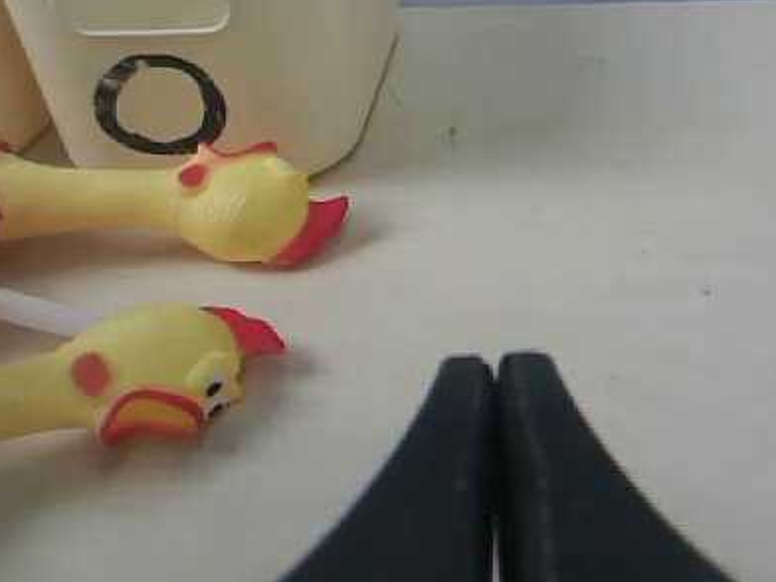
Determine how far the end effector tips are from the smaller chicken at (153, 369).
25.4 centimetres

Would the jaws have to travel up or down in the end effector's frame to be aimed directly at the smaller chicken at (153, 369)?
down

